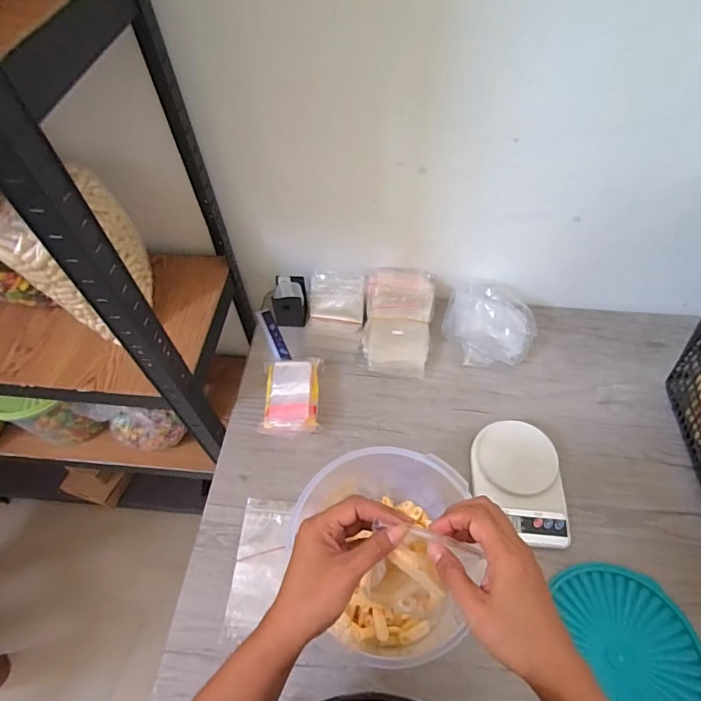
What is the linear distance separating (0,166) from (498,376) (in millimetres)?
718

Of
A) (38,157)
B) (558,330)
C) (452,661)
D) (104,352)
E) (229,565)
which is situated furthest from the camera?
(558,330)

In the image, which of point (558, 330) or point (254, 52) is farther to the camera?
point (558, 330)

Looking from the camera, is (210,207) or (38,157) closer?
(38,157)

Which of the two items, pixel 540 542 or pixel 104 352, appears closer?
pixel 540 542

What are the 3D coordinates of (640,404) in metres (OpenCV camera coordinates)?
(0.482, 0.089, 0.743)

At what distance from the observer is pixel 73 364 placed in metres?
0.72

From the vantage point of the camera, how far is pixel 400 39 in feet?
1.90

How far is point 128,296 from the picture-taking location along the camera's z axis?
509 millimetres

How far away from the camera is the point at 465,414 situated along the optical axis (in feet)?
2.48

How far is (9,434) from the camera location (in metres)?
1.03

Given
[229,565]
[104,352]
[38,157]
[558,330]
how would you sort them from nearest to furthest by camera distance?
[38,157] < [229,565] < [104,352] < [558,330]

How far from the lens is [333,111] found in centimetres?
67.1

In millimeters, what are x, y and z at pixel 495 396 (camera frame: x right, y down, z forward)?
(250, 79, 767)

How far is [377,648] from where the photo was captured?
52.3 centimetres

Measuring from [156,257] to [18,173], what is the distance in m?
0.48

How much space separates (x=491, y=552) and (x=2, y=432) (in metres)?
1.12

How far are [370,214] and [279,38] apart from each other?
282 mm

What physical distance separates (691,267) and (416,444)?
57.9cm

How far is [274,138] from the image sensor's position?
2.301 ft

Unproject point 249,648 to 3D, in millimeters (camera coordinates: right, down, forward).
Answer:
(-76, 226, 338)

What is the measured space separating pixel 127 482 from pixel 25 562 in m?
0.56

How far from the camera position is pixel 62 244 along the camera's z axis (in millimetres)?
424
